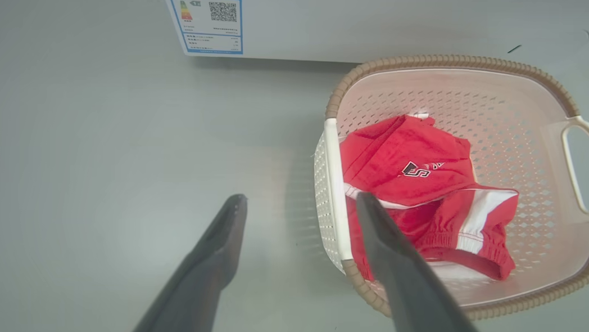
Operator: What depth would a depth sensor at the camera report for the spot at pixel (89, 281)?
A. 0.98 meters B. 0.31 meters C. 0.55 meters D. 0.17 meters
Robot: B
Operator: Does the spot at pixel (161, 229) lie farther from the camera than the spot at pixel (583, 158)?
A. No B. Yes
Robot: A
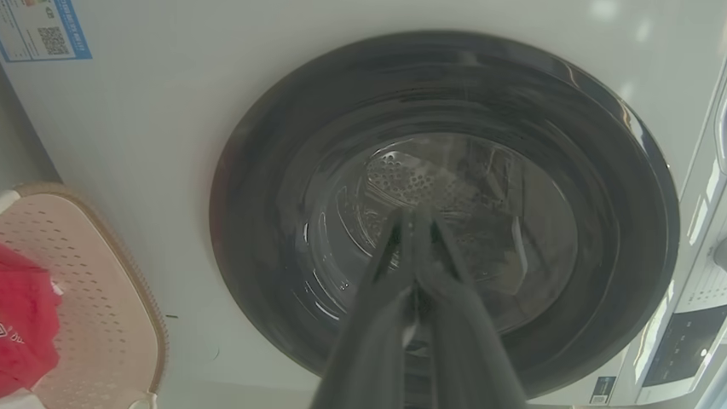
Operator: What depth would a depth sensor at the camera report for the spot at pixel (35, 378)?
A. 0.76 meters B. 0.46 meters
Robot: B
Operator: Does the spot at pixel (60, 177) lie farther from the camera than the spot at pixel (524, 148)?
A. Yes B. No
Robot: A
